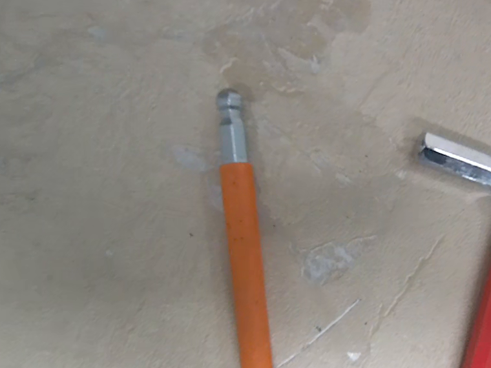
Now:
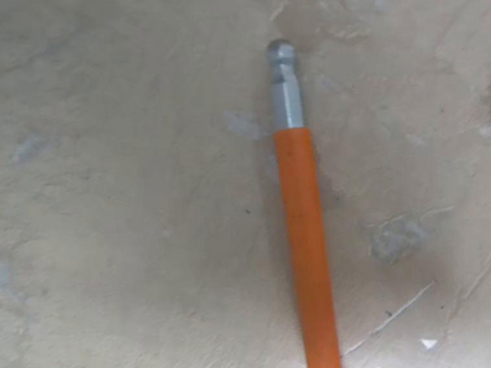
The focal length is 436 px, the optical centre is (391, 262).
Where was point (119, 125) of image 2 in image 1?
[70, 152]
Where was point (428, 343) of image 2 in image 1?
[353, 356]
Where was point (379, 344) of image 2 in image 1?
[309, 357]
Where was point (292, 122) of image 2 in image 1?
[238, 158]
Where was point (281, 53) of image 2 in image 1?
[229, 100]
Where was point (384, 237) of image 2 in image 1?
[315, 261]
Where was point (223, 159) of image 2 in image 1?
[170, 187]
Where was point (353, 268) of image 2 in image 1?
[287, 288]
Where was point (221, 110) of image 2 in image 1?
[170, 145]
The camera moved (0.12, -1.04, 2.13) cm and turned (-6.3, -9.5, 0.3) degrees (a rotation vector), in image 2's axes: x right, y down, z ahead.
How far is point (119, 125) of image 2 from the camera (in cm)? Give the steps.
Same point in image 1: (70, 152)
Lens distortion: small, but non-square pixels can throw off triangulation
Depth ≈ 12.5 cm
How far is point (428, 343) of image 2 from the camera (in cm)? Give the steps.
Same point in image 1: (353, 356)
Lens distortion: small, but non-square pixels can throw off triangulation
Depth ≈ 14.4 cm
